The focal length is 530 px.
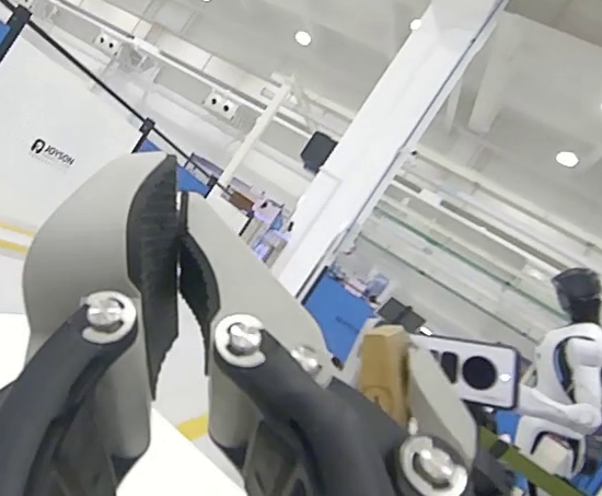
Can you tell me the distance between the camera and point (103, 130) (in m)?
3.248

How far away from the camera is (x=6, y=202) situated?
9.381 ft

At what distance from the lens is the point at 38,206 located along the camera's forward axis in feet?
10.307

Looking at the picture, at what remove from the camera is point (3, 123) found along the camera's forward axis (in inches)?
99.17

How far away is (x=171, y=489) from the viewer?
1.812 feet
